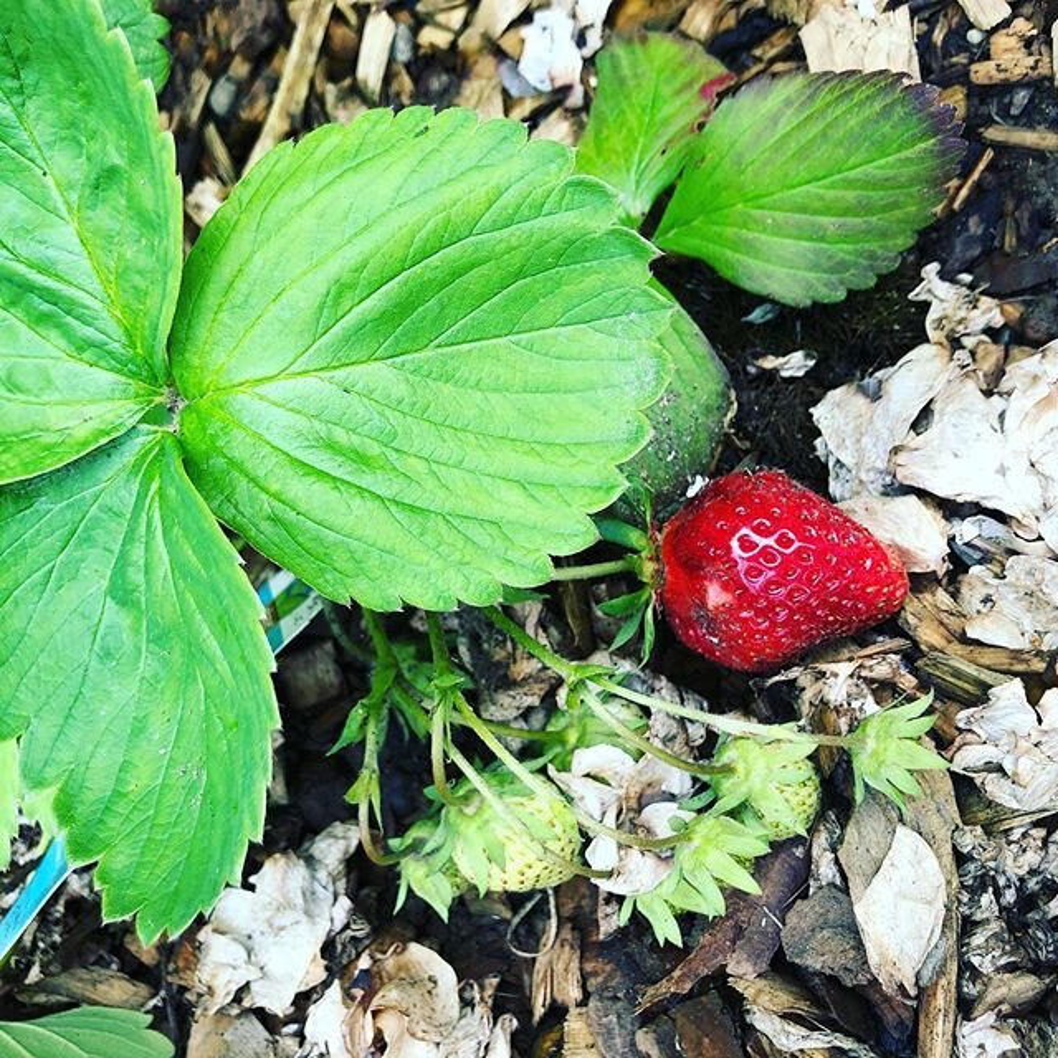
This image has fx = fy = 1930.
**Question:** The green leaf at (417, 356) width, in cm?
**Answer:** 7 cm

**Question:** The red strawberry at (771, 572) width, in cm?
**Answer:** 3 cm

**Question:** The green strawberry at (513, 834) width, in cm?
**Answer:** 2 cm

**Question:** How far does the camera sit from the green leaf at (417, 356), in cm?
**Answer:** 26 cm

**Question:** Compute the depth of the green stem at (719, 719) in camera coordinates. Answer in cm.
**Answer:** 27 cm

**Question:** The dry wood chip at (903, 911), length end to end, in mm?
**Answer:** 23 mm

